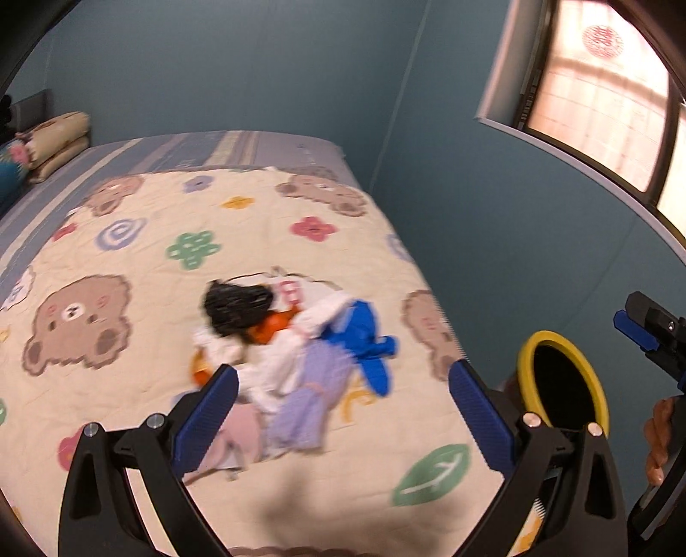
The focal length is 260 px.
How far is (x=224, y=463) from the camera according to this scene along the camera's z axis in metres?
0.186

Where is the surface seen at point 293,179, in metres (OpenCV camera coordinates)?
(-0.125, -0.283, 0.619)

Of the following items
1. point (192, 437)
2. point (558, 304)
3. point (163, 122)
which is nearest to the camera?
point (192, 437)

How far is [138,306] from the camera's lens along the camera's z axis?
0.943 feet

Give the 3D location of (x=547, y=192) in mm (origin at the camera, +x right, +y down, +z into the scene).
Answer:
(537, -258, 502)

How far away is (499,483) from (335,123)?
67.44 inches

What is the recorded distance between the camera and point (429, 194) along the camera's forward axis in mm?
1057

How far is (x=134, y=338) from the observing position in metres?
0.255

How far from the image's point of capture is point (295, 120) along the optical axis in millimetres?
1312

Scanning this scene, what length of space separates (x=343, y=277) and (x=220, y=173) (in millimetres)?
455

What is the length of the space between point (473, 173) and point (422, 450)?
888 millimetres

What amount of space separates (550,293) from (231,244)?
72.1 centimetres

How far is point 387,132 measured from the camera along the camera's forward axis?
144.6cm

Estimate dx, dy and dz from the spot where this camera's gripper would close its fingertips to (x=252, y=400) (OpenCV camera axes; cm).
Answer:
(-9.0, 7.4, 10.4)

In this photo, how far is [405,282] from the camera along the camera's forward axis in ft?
1.433

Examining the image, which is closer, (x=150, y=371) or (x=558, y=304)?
(x=150, y=371)

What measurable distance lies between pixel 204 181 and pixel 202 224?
0.644ft

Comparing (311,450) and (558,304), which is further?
(558,304)

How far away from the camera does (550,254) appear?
1.675 feet

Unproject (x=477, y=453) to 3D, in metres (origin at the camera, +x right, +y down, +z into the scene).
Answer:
(0.154, 0.187, 0.230)

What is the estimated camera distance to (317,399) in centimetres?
23.0

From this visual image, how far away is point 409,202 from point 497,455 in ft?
4.275

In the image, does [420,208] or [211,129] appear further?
[211,129]

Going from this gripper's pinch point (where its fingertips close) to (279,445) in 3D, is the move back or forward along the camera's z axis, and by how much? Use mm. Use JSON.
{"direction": "forward", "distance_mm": 75}

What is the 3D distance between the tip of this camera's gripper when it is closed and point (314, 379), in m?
0.129

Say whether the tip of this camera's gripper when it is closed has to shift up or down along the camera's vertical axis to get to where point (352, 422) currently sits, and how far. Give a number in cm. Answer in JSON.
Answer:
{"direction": "down", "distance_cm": 10.1}

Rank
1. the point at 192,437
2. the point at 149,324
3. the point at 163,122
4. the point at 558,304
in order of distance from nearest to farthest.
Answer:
the point at 192,437 < the point at 149,324 < the point at 558,304 < the point at 163,122
